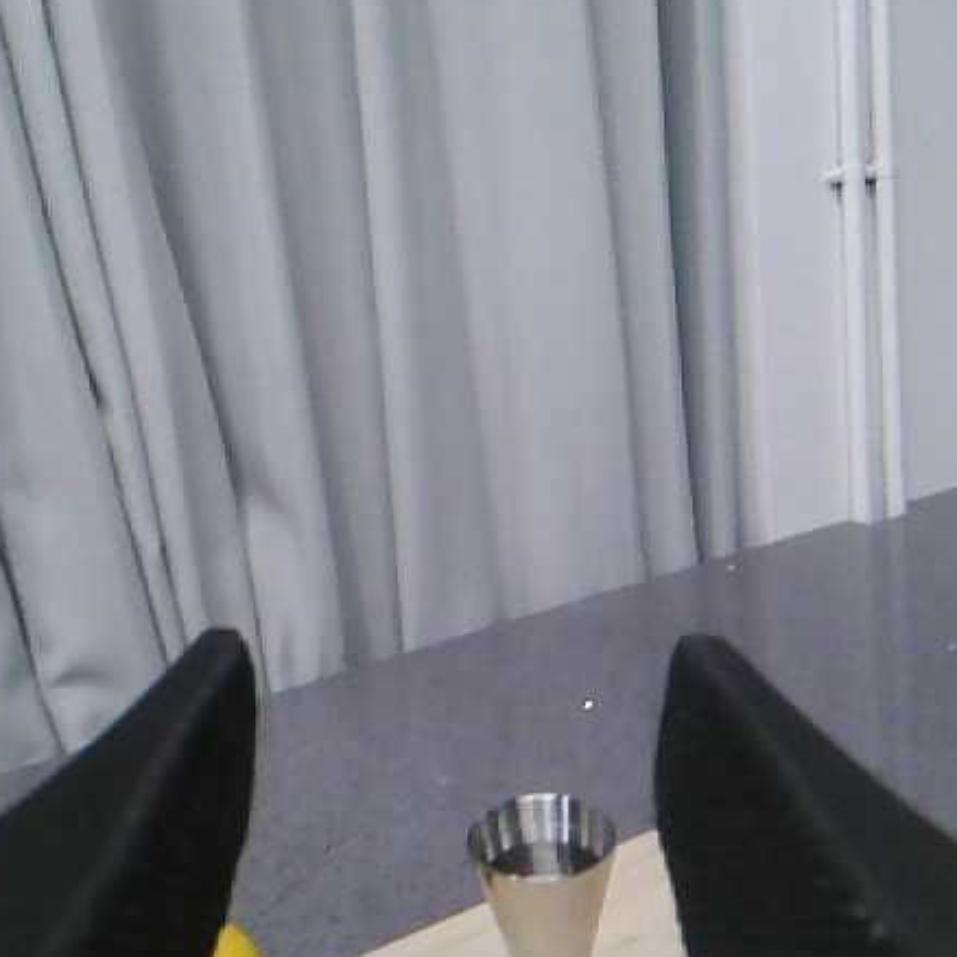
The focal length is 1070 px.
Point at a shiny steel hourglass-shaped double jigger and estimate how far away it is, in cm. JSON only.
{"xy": [542, 846], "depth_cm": 34.3}
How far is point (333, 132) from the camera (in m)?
0.774
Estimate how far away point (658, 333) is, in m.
0.931
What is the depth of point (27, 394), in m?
0.668
